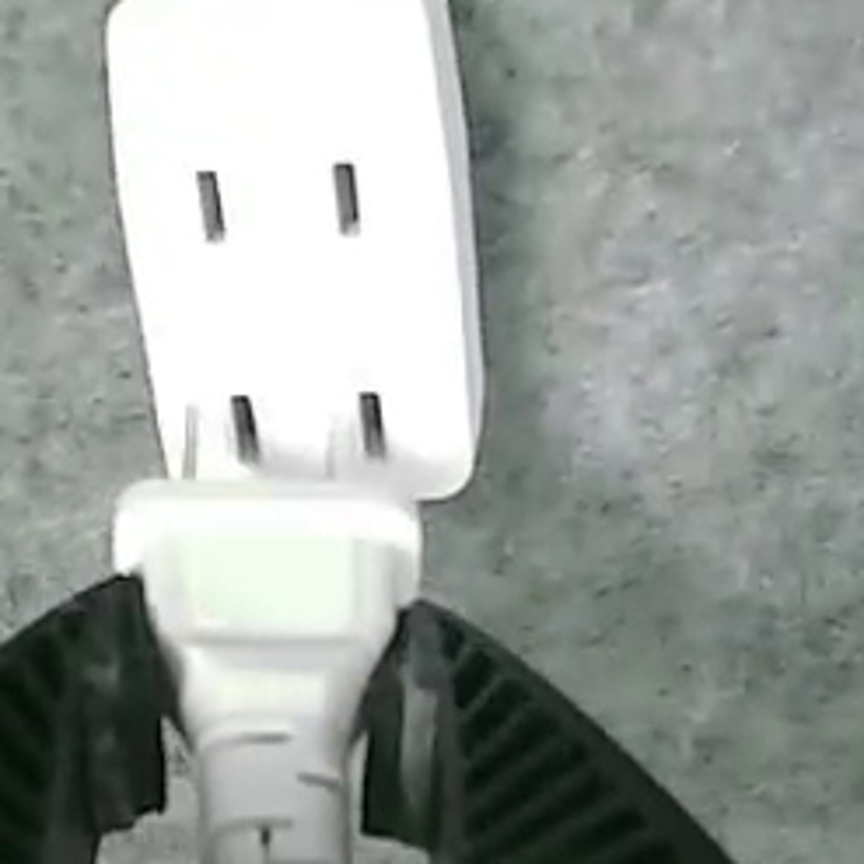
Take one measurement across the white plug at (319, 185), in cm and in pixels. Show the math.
True span ≈ 3.0 cm
Edges: (121, 201), (466, 174)
Span in the image = √((466 − 121)² + (201 − 174)²) = 346 px
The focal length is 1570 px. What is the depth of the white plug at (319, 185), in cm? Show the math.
Depth = focal length × true span / span in the image = 1570 × 3.0 / 346 = 13.6 cm
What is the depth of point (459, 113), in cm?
14.3
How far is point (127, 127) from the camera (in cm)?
13.3
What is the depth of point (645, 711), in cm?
18.4
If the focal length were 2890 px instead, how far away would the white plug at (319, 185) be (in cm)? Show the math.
Depth = focal length × true span / span in the image = 2890 × 3.0 / 346 = 25.1 cm
